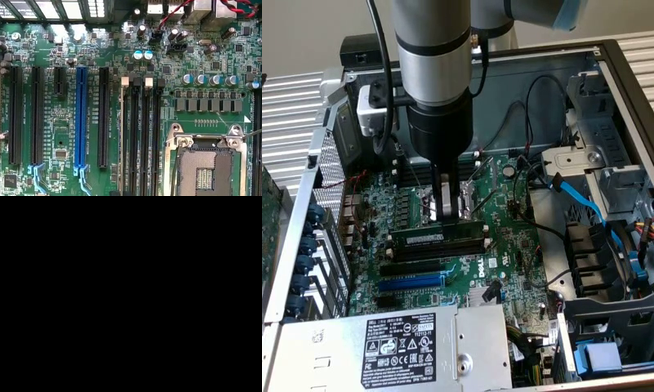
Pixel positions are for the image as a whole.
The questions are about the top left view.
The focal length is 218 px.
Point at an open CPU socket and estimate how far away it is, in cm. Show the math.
Pixel: (204, 177)
Edge pixels: (163, 174), (245, 176)
Span in the image = √((245 - 163)² + (176 - 174)²) = 82 px
Real span ≈ 7.7 cm
Depth = focal length × real span / span in the image = 218 × 7.7 / 82 = 20.5 cm
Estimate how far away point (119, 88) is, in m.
0.203
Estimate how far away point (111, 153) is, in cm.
20.3
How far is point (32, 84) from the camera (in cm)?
19.9
